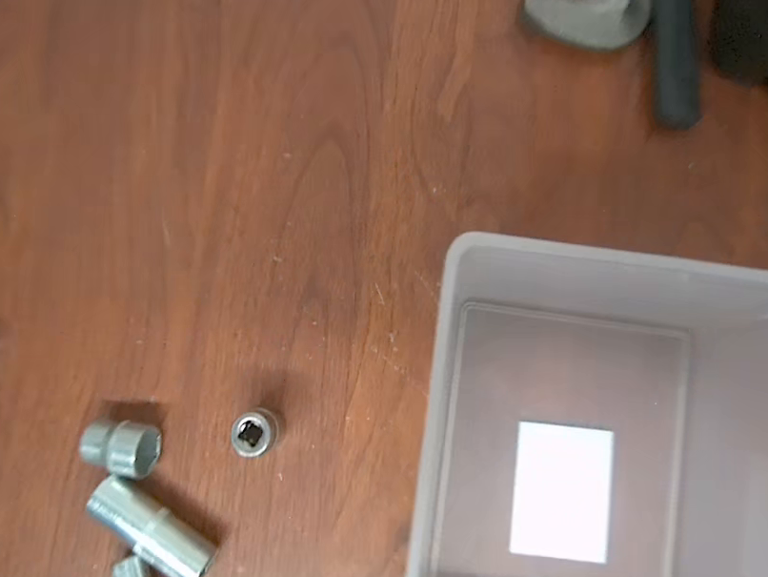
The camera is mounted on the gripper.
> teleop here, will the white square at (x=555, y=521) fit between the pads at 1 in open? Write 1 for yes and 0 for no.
0
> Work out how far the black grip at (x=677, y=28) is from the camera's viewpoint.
10.2 in.
